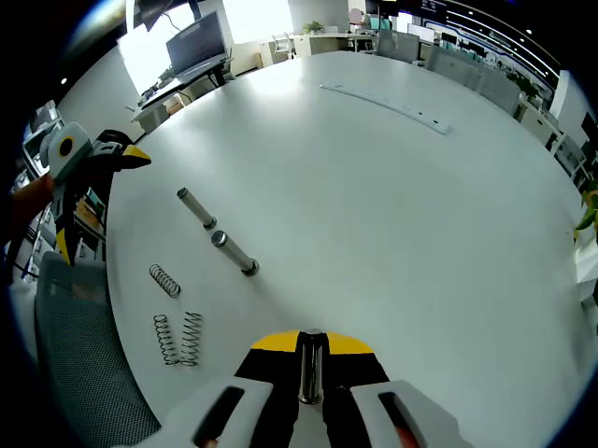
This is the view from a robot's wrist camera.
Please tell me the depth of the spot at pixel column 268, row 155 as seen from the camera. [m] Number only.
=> 0.246
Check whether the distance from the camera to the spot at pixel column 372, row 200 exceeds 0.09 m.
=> Yes
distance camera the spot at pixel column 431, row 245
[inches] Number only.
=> 6.4
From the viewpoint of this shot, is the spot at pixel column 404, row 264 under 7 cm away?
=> No
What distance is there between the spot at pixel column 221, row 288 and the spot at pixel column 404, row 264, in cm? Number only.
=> 16.5
